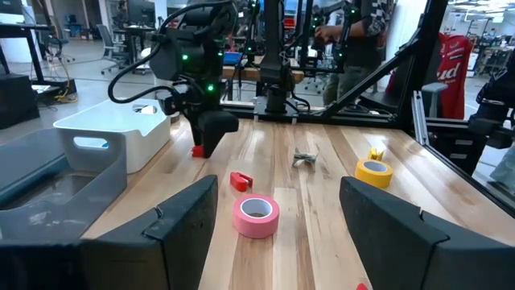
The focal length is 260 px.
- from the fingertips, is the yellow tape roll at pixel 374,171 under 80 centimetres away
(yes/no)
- Yes.
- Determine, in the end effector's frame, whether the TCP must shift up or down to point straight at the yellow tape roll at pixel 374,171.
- Down.
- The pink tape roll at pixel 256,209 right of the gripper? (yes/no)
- No.
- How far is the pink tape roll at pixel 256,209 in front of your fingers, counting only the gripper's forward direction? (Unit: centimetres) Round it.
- 20 centimetres.
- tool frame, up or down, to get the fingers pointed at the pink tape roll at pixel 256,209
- Down.
